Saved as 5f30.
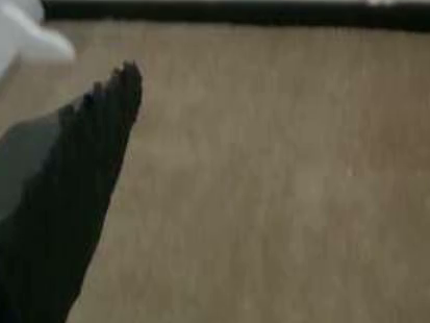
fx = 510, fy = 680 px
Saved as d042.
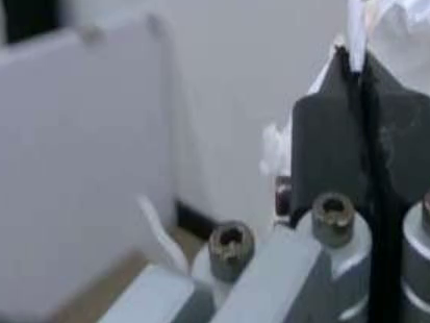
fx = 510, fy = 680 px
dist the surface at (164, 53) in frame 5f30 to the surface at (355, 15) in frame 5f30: 426 mm
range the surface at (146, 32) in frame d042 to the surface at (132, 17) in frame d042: 43 mm
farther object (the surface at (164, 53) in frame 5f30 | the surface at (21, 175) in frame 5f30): the surface at (164, 53) in frame 5f30
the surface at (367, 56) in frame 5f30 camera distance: 985 mm
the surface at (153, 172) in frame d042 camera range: 1207 mm
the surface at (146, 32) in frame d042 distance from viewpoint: 1119 mm
